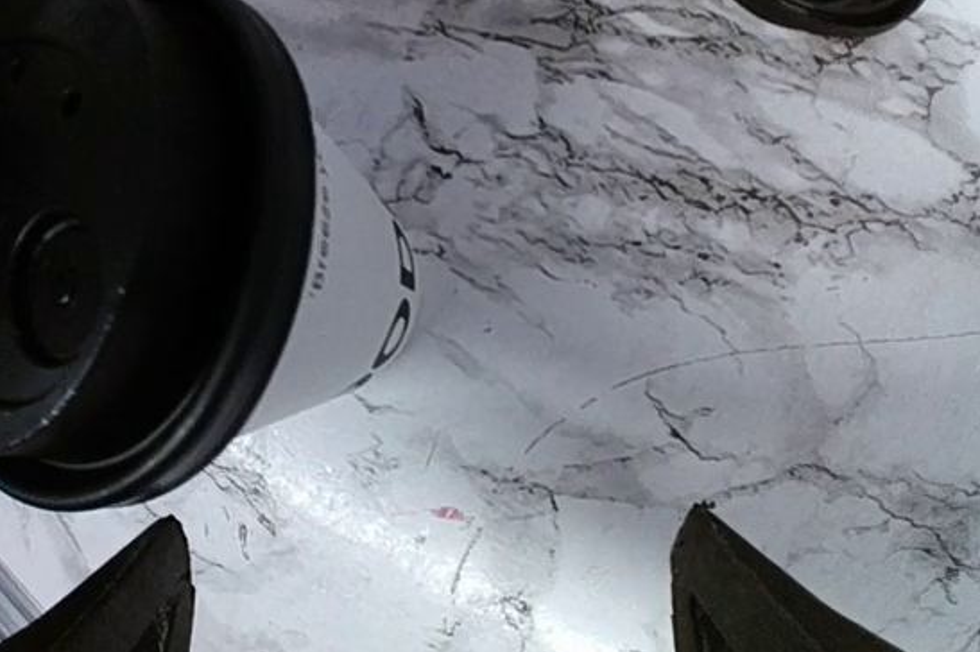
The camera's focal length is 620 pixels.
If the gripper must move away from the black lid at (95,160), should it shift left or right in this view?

right

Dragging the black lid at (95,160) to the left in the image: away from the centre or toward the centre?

away from the centre

